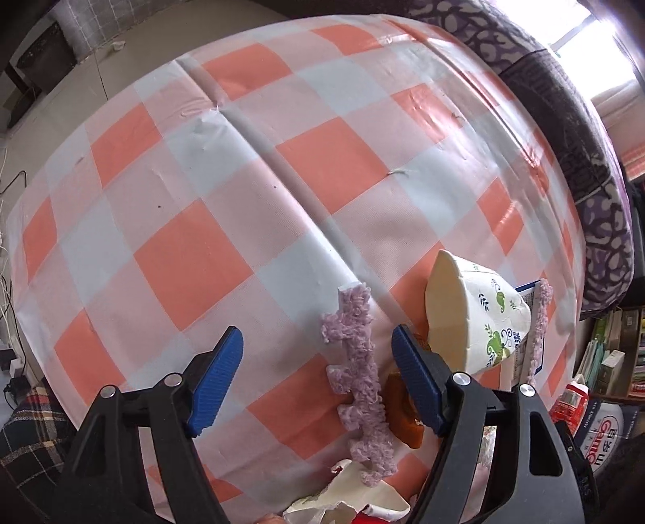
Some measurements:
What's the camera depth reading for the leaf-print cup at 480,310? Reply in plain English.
It's roughly 118 millimetres from the lens.
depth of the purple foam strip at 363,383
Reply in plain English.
That's 126 millimetres.
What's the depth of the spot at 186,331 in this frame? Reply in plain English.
Approximately 121 millimetres.
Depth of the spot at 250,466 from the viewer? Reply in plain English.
It's 116 millimetres away.
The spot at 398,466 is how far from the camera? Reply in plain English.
Roughly 133 millimetres from the viewpoint.
